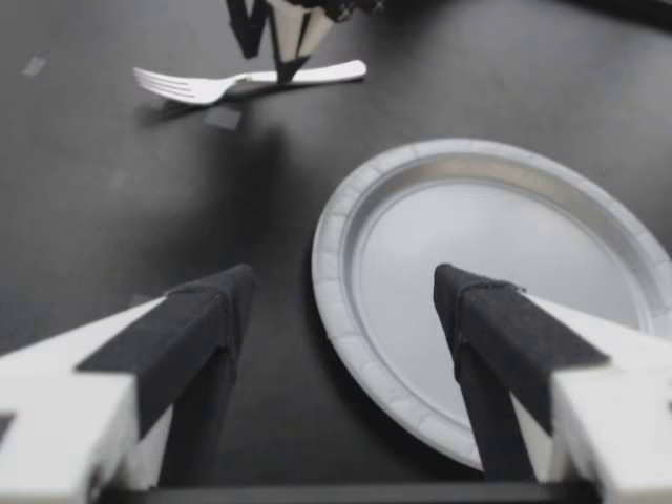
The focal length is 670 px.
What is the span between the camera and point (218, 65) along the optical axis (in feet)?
1.65

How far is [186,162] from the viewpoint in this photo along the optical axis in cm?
44.1

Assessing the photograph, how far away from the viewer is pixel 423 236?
1.453 feet

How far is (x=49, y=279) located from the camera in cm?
37.0

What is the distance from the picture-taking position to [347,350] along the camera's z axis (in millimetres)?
364

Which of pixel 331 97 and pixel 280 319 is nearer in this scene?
pixel 280 319

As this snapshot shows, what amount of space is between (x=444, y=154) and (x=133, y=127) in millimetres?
215

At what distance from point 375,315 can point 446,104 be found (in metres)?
0.22

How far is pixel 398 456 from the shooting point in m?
0.35

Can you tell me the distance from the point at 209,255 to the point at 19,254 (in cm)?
10.4

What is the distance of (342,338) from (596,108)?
0.34 m

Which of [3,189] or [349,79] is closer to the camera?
[3,189]

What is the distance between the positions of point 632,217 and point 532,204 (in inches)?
2.86

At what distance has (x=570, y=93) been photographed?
0.58m

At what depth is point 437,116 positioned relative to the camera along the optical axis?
0.52 m

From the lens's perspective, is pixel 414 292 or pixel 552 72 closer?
pixel 414 292

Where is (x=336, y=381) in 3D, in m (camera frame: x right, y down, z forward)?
(-0.011, 0.074, 0.370)

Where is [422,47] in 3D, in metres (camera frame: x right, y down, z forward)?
(0.056, -0.172, 0.573)

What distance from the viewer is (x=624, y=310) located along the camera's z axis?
44.4cm

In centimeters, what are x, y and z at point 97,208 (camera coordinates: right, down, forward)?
(-15.7, -2.4, 40.5)

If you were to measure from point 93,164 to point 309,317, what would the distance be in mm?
171
